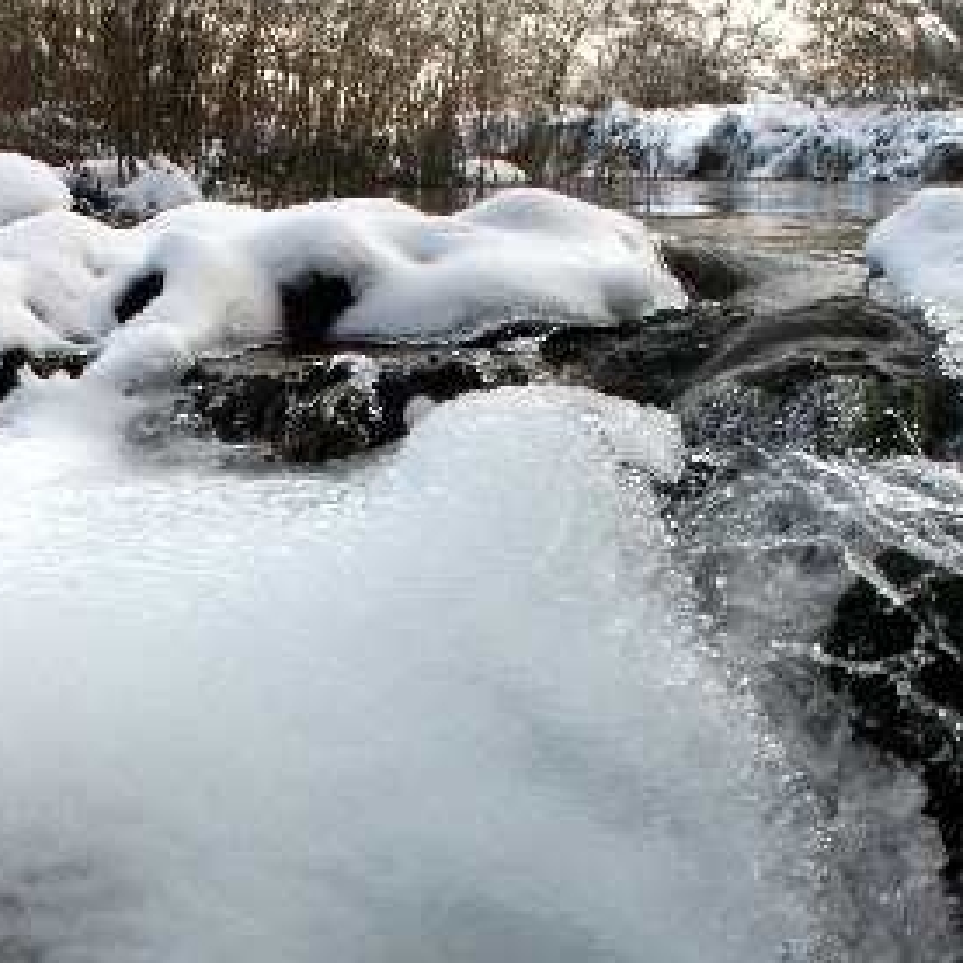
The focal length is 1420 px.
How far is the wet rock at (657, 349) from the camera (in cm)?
210.0
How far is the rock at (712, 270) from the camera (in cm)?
302.5
